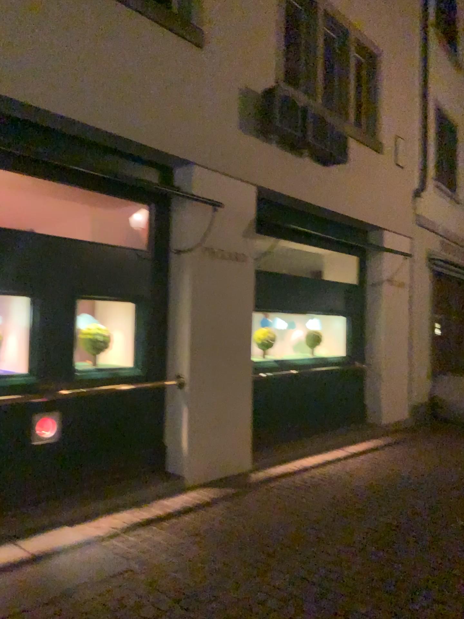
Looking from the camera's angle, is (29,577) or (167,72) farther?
(167,72)

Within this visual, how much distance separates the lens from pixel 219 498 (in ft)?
15.2

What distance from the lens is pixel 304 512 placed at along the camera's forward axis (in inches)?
173

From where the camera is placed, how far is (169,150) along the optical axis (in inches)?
186

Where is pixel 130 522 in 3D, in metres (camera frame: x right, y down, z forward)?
(-0.77, 1.68, 3.96)

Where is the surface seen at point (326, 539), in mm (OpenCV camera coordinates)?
(720, 1787, 3904)

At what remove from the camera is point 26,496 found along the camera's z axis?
3996mm

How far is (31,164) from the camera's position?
4051 millimetres

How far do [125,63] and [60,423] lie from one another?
3091mm

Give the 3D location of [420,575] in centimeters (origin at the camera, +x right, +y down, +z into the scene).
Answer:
(125, 180, 341)

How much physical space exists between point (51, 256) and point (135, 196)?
967mm

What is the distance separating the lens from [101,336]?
472 cm

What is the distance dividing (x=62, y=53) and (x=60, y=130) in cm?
57

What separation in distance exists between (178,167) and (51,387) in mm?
2237

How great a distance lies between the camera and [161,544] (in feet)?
11.9

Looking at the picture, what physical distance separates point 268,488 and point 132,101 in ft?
12.3

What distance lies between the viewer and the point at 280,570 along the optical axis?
338 centimetres

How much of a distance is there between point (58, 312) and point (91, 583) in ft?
6.86

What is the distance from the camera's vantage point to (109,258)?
4.68m
